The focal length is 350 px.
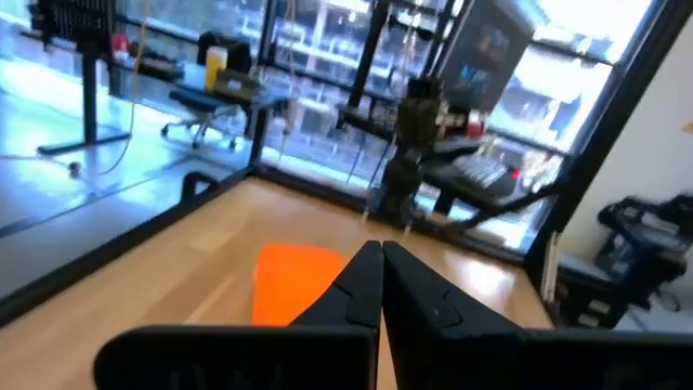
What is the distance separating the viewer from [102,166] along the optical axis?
2537 millimetres

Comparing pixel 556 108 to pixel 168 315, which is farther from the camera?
pixel 556 108

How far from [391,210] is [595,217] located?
1.778ft

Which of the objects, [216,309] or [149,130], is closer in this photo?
[216,309]

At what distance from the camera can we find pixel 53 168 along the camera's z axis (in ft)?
7.651

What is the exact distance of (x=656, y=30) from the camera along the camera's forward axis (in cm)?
64.4

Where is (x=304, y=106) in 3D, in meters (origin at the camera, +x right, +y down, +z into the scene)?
(-0.411, -0.847, 3.228)

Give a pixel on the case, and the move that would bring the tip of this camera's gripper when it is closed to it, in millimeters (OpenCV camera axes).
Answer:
[292,281], offset (-90, 97, 384)

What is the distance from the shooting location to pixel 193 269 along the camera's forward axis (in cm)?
51.6

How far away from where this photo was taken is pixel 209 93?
198.0 cm

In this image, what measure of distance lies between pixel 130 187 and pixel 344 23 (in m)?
2.108

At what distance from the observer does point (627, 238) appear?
0.810m

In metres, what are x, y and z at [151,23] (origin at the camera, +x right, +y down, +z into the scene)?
(-1.871, -1.654, 3.273)

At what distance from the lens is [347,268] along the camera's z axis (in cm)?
8.4

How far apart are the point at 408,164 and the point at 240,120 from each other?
116.02 inches

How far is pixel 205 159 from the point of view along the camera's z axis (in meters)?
3.140

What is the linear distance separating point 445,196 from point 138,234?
2.699 feet

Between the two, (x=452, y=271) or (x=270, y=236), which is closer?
(x=270, y=236)
